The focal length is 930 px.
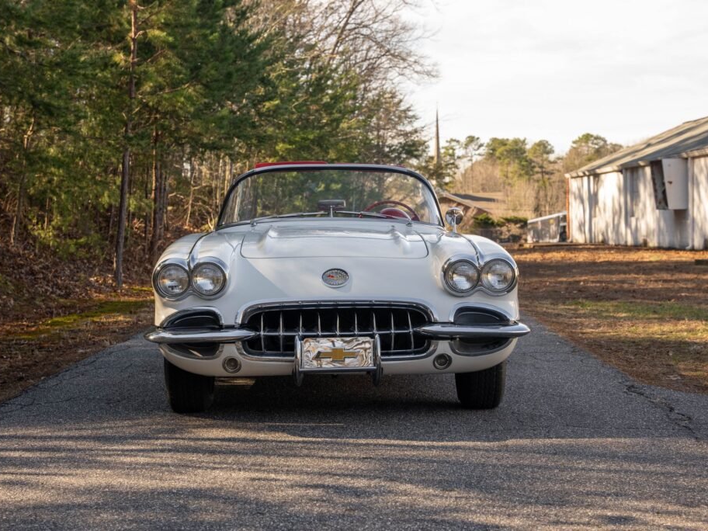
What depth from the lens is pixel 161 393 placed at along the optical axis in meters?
5.92

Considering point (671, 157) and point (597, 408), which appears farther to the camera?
point (671, 157)

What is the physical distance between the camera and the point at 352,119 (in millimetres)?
39474

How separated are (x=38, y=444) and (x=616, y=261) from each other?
2124 centimetres

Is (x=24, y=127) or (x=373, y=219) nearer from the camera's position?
(x=373, y=219)

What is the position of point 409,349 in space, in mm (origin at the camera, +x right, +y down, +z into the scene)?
(294, 447, 4928)

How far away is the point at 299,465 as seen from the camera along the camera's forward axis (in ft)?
13.5

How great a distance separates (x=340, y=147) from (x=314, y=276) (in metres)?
32.9

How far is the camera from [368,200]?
266 inches

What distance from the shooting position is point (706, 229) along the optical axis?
26.1 metres

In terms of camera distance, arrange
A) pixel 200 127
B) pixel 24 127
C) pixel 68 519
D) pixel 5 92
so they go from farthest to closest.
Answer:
pixel 200 127, pixel 24 127, pixel 5 92, pixel 68 519

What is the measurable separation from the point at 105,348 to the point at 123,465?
4432 millimetres

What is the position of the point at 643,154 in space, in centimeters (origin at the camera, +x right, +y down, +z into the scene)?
(1031, -394, 3329)

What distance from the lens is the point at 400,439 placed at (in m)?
4.63

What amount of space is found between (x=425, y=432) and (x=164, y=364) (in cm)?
151

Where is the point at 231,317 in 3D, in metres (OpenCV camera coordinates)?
(-0.64, 0.27, 4.84)

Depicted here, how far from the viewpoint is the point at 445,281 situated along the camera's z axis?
499 centimetres

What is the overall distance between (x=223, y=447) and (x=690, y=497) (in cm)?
211

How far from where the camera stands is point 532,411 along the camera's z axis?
5352 mm

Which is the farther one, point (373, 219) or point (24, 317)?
point (24, 317)

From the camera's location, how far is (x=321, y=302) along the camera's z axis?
15.8ft

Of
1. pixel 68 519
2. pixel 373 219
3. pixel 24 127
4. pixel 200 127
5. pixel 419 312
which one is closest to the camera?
pixel 68 519

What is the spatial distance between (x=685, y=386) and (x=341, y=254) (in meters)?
2.85
